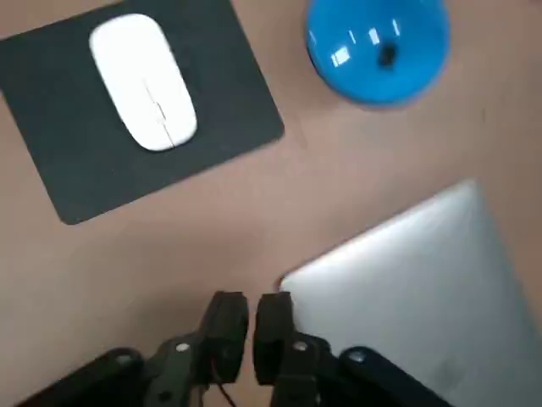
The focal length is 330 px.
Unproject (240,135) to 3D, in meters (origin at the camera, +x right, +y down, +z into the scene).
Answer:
(-0.030, -0.063, 0.290)

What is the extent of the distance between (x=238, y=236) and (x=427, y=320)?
0.641 ft

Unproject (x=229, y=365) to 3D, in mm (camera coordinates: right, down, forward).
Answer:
(-15, 53, 108)

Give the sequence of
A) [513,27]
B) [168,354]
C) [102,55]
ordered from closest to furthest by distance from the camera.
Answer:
[168,354] → [102,55] → [513,27]

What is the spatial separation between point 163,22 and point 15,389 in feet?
1.09

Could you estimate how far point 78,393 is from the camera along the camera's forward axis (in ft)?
0.26

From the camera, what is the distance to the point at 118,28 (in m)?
0.26

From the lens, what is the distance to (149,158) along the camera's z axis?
281 mm

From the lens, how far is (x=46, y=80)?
0.891 ft

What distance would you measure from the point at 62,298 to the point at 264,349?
24.3 centimetres

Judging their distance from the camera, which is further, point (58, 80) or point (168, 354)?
point (58, 80)

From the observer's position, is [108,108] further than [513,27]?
No

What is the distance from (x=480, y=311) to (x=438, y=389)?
0.09 meters

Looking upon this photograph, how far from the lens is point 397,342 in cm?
30.4

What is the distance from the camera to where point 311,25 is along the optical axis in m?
0.29

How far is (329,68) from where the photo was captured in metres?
0.29

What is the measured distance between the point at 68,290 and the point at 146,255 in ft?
0.23

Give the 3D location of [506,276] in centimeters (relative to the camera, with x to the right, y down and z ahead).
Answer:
(22.8, 6.8, 31.8)

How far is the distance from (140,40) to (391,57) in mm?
217

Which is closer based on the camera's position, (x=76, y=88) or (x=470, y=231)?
(x=76, y=88)

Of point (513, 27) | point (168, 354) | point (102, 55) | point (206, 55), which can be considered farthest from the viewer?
point (513, 27)

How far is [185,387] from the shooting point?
0.266 ft

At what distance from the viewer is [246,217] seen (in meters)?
0.29
